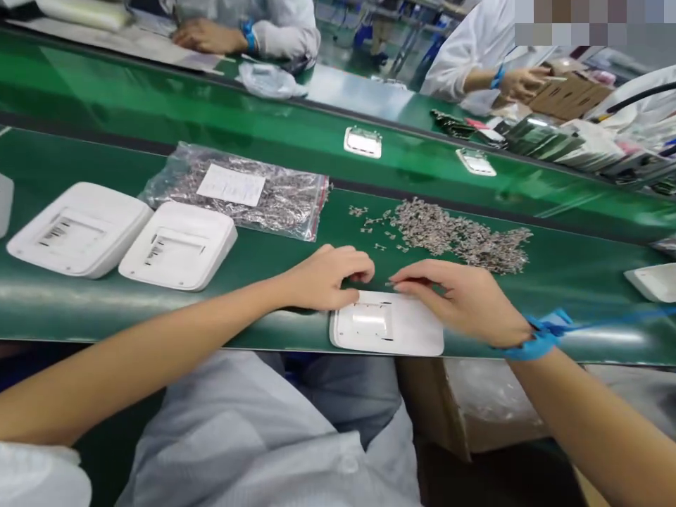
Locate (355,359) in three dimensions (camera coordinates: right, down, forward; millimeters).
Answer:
(37, 317, 505)

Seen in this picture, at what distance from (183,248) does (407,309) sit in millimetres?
290

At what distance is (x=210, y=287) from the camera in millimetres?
262

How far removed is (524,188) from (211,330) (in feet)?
4.165

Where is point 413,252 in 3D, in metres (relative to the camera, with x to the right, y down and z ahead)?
(0.127, -0.002, 0.396)

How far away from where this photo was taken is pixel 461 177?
1.266m

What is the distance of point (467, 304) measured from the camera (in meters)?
0.213

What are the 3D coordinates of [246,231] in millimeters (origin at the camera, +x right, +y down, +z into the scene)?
(-132, -41, 307)

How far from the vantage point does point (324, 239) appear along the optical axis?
0.395m

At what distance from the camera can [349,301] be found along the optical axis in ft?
0.806

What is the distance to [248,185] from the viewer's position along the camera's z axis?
1.035ft

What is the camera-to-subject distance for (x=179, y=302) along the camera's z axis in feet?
0.789

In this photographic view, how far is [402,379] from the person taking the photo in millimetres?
526

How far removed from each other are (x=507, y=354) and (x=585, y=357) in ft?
1.184

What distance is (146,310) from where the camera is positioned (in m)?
0.224
